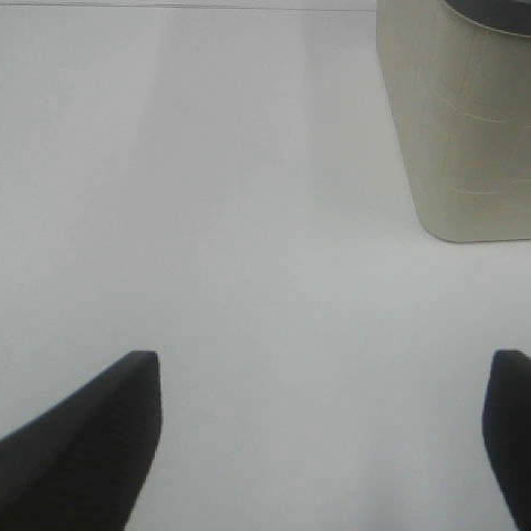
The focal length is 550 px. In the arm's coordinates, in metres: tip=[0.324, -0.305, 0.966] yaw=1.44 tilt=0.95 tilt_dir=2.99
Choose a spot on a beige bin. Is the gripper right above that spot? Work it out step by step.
Beige bin: pixel (530, 138)
Where the gripper would land: below the picture
Error right in the picture ≈ 0.146 m
Error up in the picture ≈ 0.222 m
Picture right, in the arm's axes = (cos(yaw), sin(yaw)) = (cos(1.44), sin(1.44)) = (0.130, 0.991)
Picture up, in the arm's axes = (-sin(yaw), cos(yaw)) = (-0.991, 0.130)
Move = error right × picture right + error up × picture up = 0.146 × (0.130, 0.991) + 0.222 × (-0.991, 0.130) = (-0.201, 0.174) m
New position = tip + move = (0.324, -0.305) + (-0.201, 0.174) = (0.123, -0.131) m
Length of the move = √((-0.201)² + 0.174²) = 0.266 m
Lined up (within 0.02 m)? 0.266 ≥ 0.02, so no
